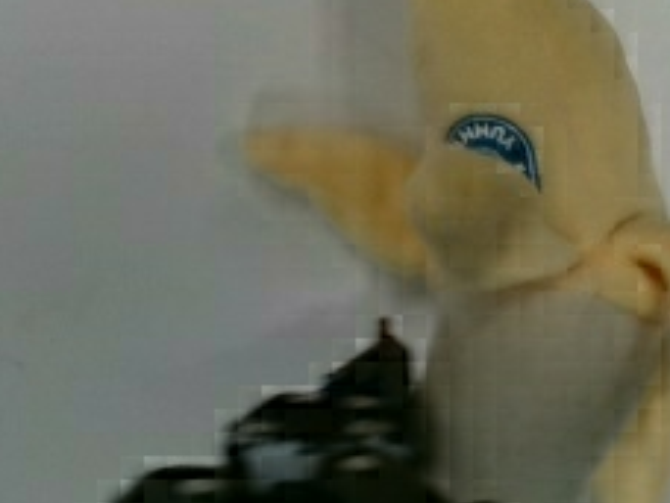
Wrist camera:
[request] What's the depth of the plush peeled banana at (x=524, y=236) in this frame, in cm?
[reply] approx. 15 centimetres
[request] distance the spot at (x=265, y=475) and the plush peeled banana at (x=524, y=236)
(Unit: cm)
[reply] approx. 6 centimetres
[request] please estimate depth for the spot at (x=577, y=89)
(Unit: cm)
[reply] approx. 16 centimetres
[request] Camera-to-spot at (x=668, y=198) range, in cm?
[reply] approx. 18 centimetres
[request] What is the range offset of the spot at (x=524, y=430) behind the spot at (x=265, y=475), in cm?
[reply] approx. 4 centimetres
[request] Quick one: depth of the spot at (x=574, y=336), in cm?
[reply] approx. 15 centimetres
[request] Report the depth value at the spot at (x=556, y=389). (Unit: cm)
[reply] approx. 15 centimetres
